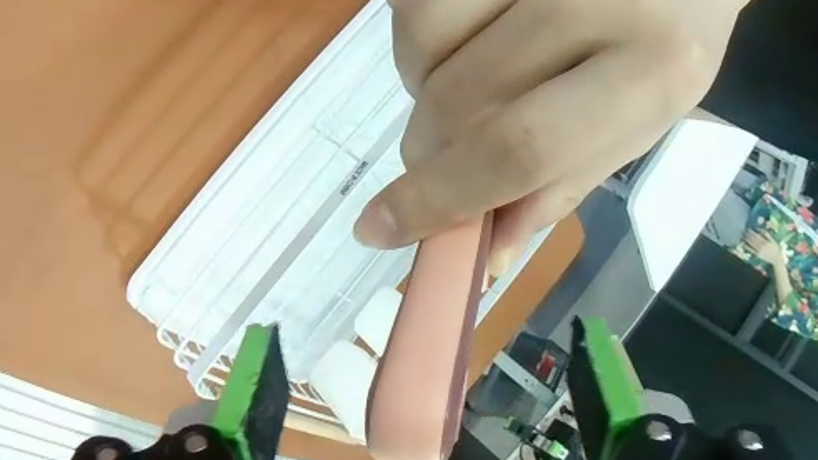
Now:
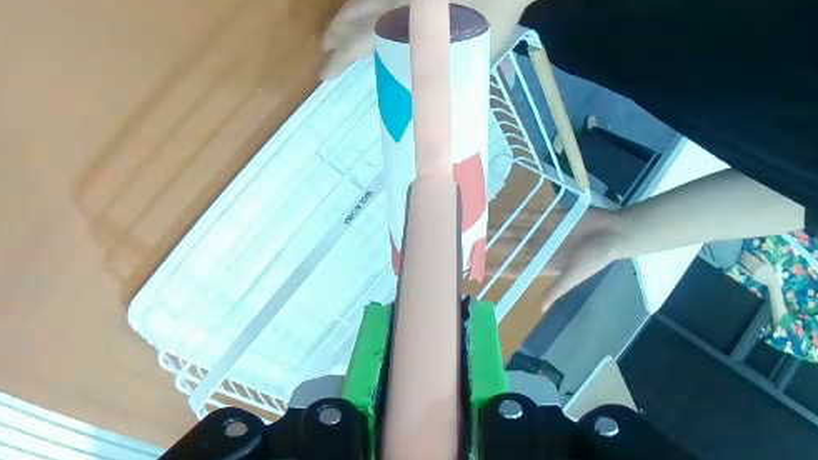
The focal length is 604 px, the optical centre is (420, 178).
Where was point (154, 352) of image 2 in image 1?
[153, 329]
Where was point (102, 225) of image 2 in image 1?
[100, 201]
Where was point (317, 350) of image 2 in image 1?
[318, 327]
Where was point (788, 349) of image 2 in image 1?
[794, 327]
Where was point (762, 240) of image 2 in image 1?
[766, 217]
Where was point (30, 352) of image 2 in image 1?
[31, 331]
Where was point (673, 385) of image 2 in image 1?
[680, 366]
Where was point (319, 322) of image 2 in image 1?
[320, 298]
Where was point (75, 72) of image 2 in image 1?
[71, 47]
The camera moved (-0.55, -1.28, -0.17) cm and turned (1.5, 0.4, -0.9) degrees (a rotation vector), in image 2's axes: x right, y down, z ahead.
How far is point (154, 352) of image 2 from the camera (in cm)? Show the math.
In image 1: (153, 329)
Lens distortion: too large to triangulate
Depth ~ 54.1 cm
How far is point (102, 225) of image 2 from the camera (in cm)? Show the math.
In image 1: (100, 201)
Lens distortion: too large to triangulate
Depth ~ 45.2 cm
